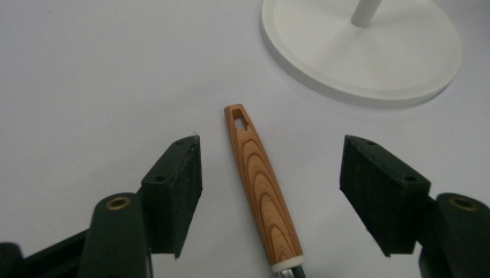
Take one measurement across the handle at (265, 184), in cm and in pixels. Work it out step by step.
True size: about 2.1 cm
Edges: (245, 192), (277, 181)
Apparent size = sqrt((277 - 245)^2 + (192 - 181)^2) = 34 px
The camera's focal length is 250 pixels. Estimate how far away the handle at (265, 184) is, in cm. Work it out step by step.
Depth = focal length * true size / apparent size = 250 * 2.1 / 34 = 15.4 cm
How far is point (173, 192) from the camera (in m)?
0.07
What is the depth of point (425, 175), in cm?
18.8
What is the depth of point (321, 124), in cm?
20.5
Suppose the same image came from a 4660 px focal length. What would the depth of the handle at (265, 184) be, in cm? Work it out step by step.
Depth = focal length * true size / apparent size = 4660 * 2.1 / 34 = 287.8 cm
